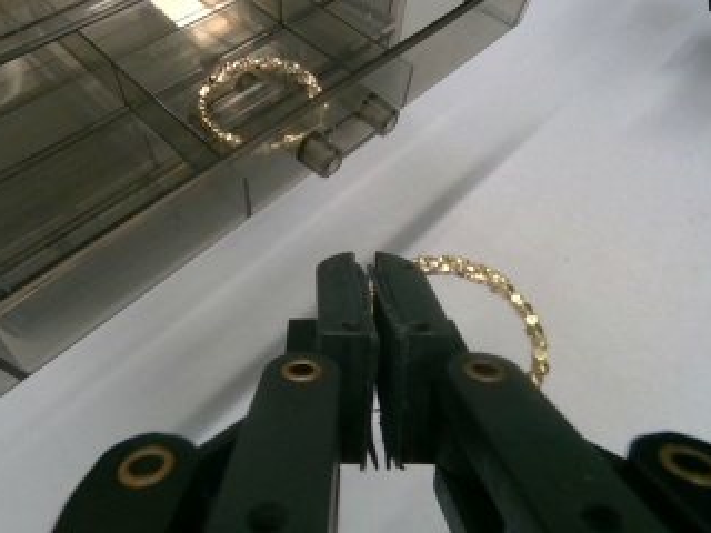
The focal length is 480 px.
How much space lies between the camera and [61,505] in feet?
0.518

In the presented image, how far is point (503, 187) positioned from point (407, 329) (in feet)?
0.625

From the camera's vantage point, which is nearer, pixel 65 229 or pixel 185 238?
pixel 185 238

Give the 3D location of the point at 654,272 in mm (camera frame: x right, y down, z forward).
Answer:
(136, 3, 231)

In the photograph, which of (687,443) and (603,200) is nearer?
(687,443)

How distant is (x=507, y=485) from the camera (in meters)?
0.054

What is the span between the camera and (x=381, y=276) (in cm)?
10.1

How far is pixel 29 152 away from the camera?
0.472 feet

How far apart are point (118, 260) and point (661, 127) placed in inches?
11.68

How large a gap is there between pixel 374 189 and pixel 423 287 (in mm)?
155

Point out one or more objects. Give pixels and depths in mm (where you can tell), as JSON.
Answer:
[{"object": "box", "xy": [47, 167], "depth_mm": 151}, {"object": "gold chain bracelet", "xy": [514, 303]}]

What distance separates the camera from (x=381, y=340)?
0.293 ft

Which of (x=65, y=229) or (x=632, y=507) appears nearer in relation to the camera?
(x=632, y=507)

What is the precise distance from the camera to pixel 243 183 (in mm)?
128

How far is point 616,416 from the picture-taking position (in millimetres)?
193

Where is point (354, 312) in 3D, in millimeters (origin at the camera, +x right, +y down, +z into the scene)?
(0, 8, 86)

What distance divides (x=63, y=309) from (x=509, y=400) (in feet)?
0.314

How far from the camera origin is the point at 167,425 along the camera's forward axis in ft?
0.575
